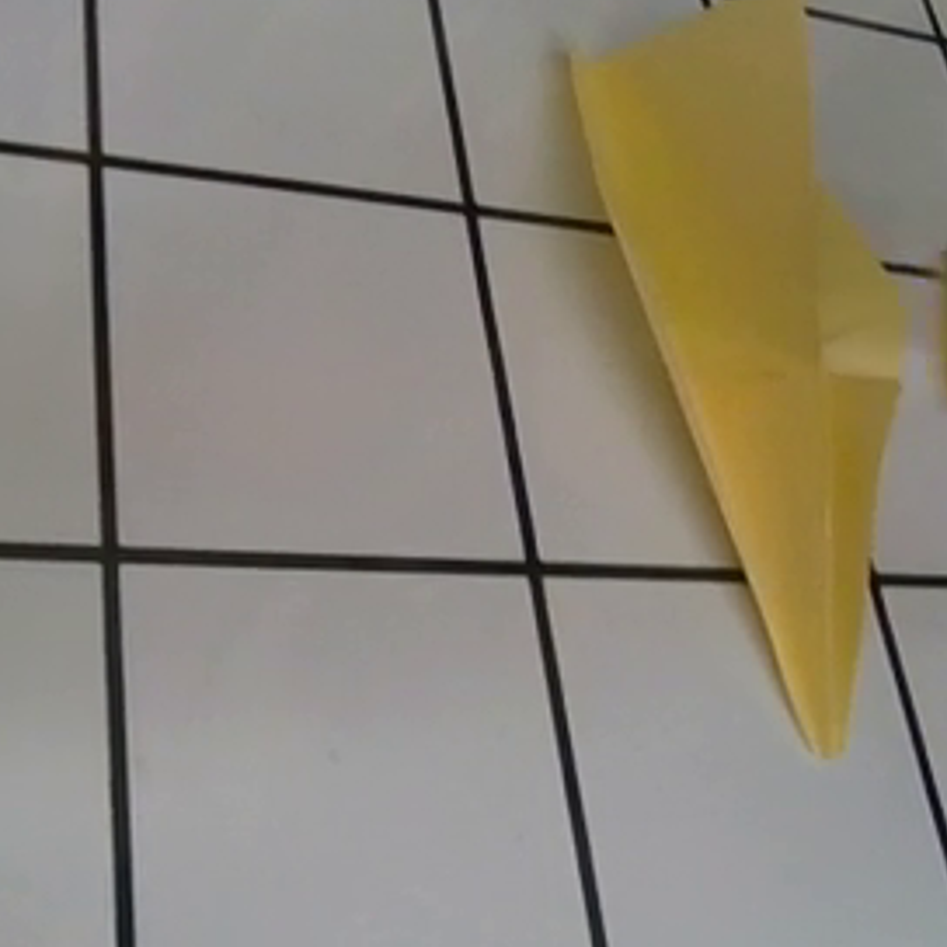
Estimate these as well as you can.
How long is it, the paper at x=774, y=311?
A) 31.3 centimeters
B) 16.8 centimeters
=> B
